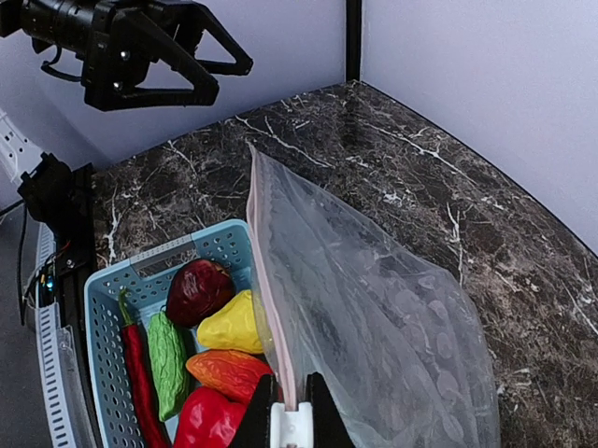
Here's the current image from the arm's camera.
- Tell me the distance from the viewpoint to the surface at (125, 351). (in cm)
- ~32.5 cm
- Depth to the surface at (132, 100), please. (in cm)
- ~17.6 cm
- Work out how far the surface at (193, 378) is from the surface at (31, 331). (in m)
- ~0.290 m
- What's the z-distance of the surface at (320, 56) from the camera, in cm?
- ~75.6 cm
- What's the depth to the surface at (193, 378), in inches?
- ~12.2 in
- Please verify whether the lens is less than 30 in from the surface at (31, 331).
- yes
